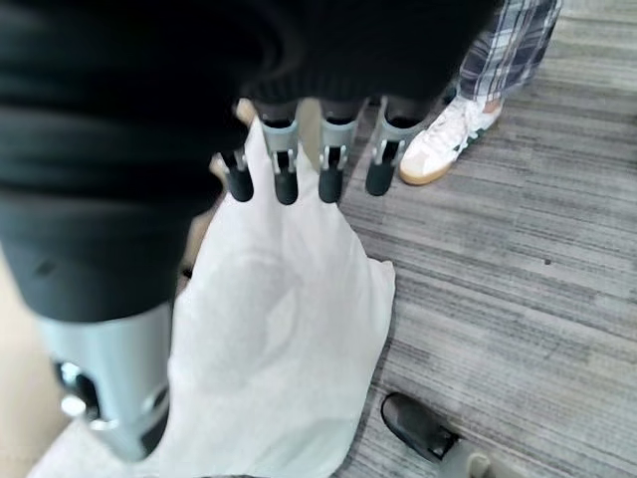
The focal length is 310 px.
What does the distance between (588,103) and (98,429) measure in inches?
37.13

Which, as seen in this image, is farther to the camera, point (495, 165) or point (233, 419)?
point (495, 165)

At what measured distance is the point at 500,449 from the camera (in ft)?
1.568

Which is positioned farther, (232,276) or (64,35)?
(232,276)

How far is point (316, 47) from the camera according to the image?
0.194 ft

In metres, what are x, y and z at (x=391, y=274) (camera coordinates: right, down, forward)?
(0.162, 0.037, 0.576)

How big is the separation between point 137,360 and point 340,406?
373 millimetres

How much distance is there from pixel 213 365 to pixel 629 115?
0.903 metres

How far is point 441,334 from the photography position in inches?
21.81

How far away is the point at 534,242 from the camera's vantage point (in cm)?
57.3

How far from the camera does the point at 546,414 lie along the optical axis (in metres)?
0.479

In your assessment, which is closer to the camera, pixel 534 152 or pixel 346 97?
pixel 346 97

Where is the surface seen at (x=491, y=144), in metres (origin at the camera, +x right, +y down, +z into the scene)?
(0.400, -0.233, 0.673)

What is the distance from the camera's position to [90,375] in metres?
0.063

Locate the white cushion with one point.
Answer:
(279, 340)

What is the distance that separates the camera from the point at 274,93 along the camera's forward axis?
0.234 ft

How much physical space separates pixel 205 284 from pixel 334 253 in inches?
6.04

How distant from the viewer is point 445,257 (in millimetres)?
602
